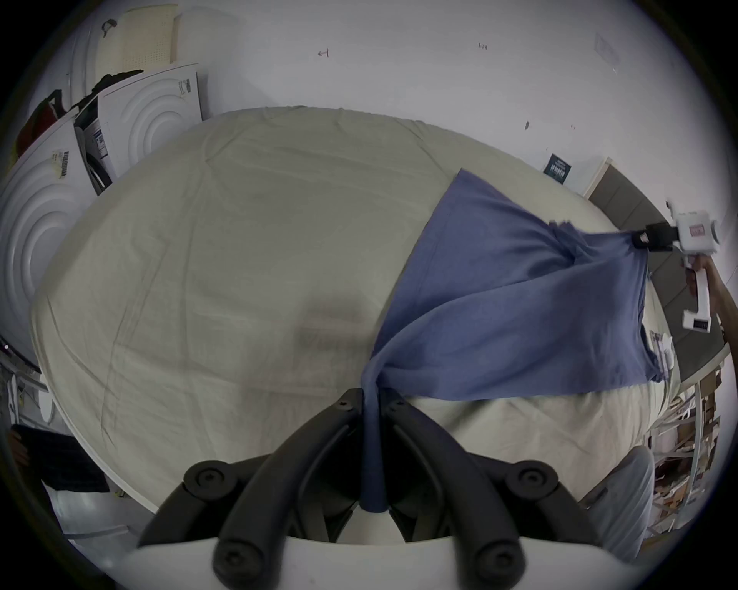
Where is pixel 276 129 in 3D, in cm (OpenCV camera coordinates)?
(-22.9, -41.1, 40.6)

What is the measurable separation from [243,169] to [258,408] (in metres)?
0.337

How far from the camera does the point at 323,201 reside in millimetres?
241

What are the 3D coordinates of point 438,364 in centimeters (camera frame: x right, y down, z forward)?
(5.2, 5.2, 15.4)

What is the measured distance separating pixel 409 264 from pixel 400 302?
45 millimetres

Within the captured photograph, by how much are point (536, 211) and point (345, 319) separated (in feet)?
1.539

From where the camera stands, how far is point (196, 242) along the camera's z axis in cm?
18.6

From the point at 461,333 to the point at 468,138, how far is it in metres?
0.916

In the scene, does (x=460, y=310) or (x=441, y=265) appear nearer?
(x=460, y=310)

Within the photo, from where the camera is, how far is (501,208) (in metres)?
0.289

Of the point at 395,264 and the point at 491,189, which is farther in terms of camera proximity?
the point at 491,189

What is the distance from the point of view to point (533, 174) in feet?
1.940

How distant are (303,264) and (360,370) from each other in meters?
0.106

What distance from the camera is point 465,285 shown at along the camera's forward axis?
20.0cm

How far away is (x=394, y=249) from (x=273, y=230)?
0.127 metres

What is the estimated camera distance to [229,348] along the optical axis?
0.139 m

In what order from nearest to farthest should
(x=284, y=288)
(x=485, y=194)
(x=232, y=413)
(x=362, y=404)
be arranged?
1. (x=362, y=404)
2. (x=232, y=413)
3. (x=284, y=288)
4. (x=485, y=194)

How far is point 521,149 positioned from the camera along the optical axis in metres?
0.765

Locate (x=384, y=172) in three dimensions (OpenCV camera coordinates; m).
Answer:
(0.024, -0.195, 0.309)

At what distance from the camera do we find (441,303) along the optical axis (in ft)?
0.605

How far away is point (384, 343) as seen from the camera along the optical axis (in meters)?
0.157

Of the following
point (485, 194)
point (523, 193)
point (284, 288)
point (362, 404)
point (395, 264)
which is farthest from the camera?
point (523, 193)

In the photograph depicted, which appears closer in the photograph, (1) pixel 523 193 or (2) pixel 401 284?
(2) pixel 401 284
